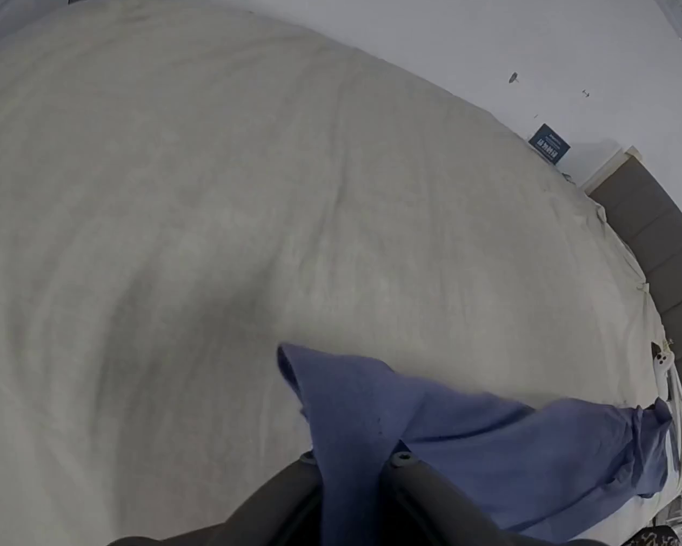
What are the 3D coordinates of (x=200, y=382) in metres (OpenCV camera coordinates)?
(-0.079, 0.059, 0.152)

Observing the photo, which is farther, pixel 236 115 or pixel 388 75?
pixel 388 75

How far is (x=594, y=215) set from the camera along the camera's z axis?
0.80 meters

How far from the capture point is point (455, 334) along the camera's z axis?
0.805 ft

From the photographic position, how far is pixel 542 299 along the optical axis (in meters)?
0.35

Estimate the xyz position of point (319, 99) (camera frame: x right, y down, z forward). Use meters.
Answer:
(-0.033, -0.240, 0.384)

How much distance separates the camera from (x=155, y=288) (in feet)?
0.55

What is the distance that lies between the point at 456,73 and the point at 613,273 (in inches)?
30.86

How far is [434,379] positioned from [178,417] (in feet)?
0.57

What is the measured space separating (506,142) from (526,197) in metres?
0.33

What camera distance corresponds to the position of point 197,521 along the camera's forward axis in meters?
0.11

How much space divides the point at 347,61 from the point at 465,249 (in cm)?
52.5

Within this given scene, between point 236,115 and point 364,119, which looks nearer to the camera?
point 236,115

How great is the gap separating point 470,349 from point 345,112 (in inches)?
13.30

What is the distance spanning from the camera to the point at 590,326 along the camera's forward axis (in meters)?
0.38

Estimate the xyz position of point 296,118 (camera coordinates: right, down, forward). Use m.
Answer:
(-0.053, -0.181, 0.330)

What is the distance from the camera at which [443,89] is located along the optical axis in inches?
33.20

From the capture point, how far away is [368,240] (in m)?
0.26

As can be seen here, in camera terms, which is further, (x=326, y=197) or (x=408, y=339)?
(x=326, y=197)

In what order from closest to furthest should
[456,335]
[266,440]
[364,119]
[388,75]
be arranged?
1. [266,440]
2. [456,335]
3. [364,119]
4. [388,75]

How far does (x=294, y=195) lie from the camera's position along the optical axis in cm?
25.7

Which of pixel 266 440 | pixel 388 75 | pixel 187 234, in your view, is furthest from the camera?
pixel 388 75

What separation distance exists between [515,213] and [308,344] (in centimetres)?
43.1
